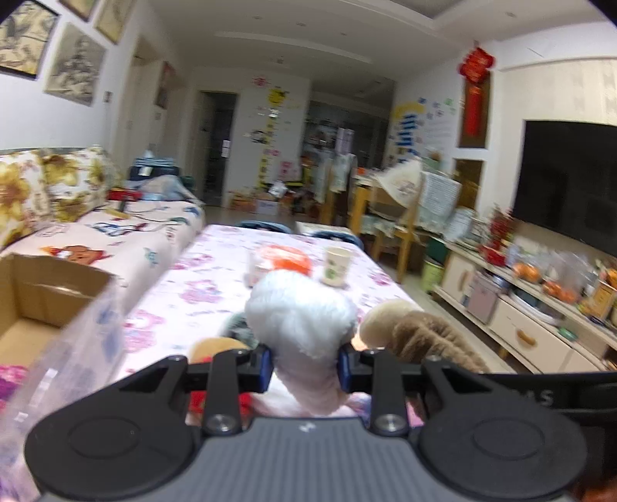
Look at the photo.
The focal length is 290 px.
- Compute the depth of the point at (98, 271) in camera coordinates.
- 0.258 m
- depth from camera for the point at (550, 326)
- 0.922 m
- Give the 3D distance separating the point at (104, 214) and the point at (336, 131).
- 3.748 m
